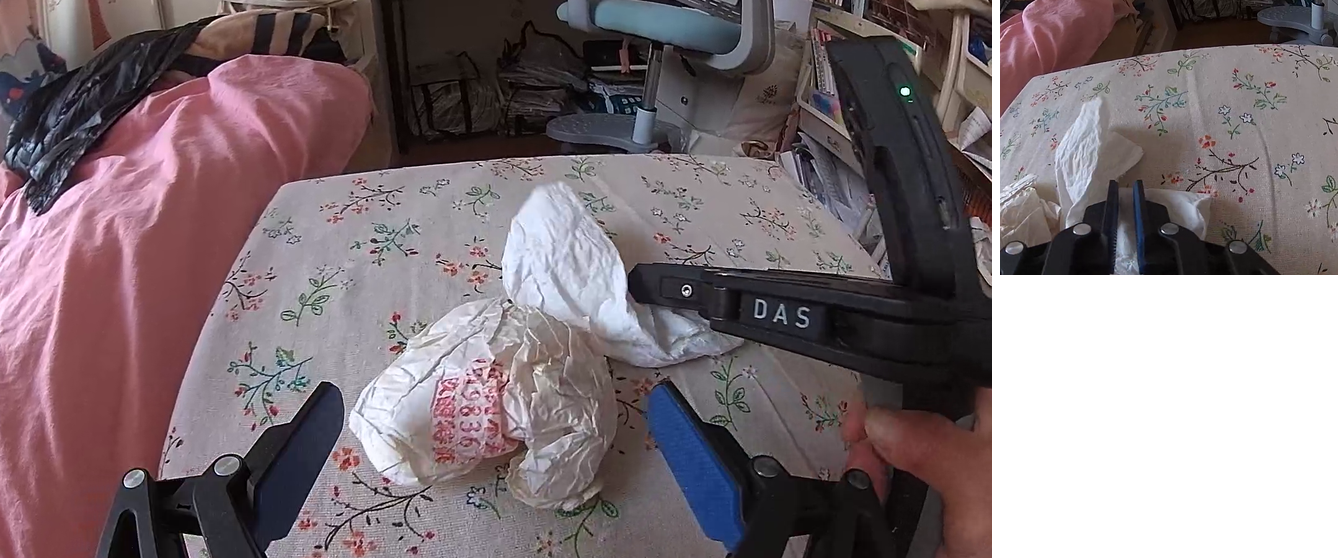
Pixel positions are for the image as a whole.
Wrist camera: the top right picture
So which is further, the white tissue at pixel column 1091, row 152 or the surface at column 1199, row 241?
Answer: the white tissue at pixel column 1091, row 152
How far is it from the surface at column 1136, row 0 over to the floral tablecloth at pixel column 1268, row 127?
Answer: roughly 0.932 m
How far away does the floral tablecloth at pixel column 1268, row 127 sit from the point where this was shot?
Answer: roughly 0.155 m
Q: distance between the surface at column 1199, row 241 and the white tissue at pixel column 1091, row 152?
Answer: roughly 0.099 m
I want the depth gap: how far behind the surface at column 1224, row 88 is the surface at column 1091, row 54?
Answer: roughly 0.252 m
